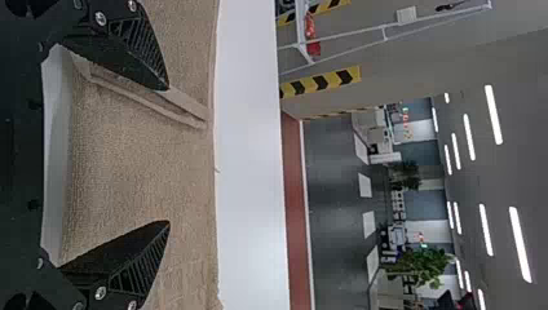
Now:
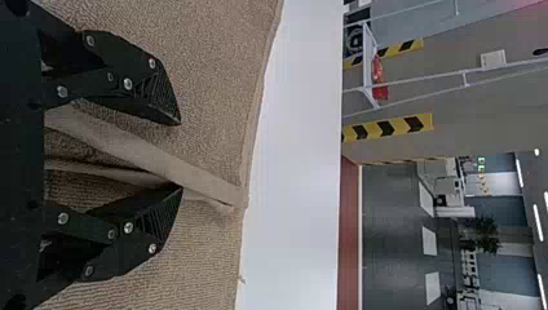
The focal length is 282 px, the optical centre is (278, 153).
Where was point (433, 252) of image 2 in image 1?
[368, 194]
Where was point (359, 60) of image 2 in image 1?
[293, 17]
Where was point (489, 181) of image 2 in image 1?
[412, 129]
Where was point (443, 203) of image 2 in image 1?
[376, 151]
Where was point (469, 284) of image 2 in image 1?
[398, 218]
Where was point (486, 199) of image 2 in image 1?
[410, 145]
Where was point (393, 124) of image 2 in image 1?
[327, 78]
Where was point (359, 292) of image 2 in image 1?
[307, 233]
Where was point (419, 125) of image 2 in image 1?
[349, 78]
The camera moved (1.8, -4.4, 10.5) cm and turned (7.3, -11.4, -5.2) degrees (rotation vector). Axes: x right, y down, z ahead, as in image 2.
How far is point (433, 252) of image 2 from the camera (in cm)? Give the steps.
Match in image 1: (368, 194)
Lens distortion: small
Corrected for the turn = (368, 194) rotated by (-7.3, 11.4, 5.2) degrees = (432, 249)
Shift in y = 249 - 252 = -3 px, too small to triangulate
Depth ≈ 644.4 cm
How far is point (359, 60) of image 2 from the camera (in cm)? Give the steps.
Match in image 1: (293, 17)
Lens distortion: small
Corrected for the turn = (293, 17) rotated by (-7.3, 11.4, 5.2) degrees = (359, 60)
Shift in x = 359 - 359 = 0 px, too small to triangulate
Depth ≈ 228.8 cm
